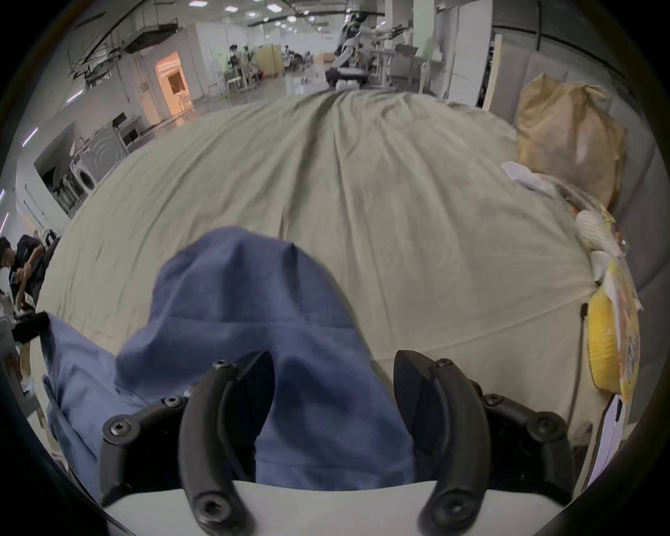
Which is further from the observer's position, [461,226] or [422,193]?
[422,193]

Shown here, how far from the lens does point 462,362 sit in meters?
0.107

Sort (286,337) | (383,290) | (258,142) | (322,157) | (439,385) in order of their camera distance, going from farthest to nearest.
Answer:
1. (258,142)
2. (322,157)
3. (286,337)
4. (383,290)
5. (439,385)

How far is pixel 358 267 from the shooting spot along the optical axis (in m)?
0.147

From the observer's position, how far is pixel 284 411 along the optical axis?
128 mm

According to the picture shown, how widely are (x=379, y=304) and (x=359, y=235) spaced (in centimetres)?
6.1

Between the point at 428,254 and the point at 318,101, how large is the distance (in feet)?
1.605

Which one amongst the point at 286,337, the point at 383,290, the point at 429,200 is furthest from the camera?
the point at 429,200

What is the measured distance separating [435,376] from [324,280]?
0.096 meters

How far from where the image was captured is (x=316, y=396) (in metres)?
0.136

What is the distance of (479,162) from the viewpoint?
22.8 centimetres

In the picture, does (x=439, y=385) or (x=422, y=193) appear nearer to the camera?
(x=439, y=385)

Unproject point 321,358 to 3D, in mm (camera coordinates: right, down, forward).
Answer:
(-10, 72, 148)

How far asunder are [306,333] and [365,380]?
0.061m

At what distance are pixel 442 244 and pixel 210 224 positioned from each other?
223 millimetres

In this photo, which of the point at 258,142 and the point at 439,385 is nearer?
the point at 439,385

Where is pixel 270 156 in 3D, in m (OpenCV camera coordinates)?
(-0.088, -0.153, 0.239)

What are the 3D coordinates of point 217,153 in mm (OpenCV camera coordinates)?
(-204, -199, 271)

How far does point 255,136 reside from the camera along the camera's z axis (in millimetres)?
289

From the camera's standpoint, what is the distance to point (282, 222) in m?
0.172

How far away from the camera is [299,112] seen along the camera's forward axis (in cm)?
34.9

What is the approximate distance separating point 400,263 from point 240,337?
0.496 ft

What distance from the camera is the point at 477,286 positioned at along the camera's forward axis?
0.437 feet
